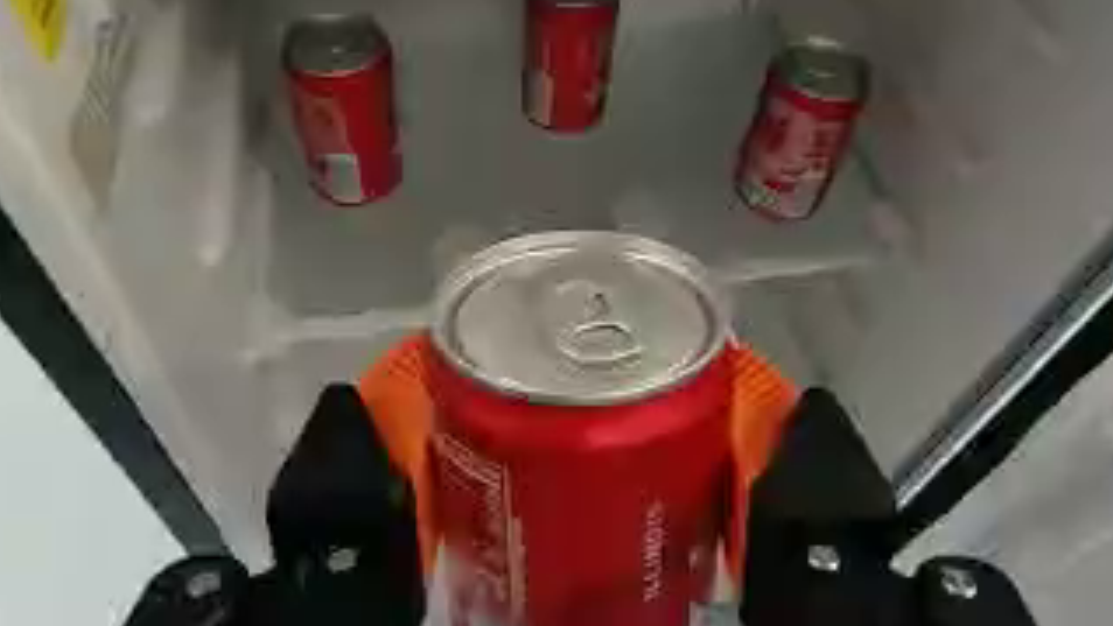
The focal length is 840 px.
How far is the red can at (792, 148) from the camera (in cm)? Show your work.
True size ≈ 10.9 cm
Endpoints: (766, 216), (833, 43)
Apparent size = sqrt((833 - 766)^2 + (216 - 43)^2) = 186 px
Distance = focal length * true size / apparent size = 840 * 10.9 / 186 = 49.2 cm
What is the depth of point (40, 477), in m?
0.732
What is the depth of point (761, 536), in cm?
12.8
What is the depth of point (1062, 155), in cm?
39.3
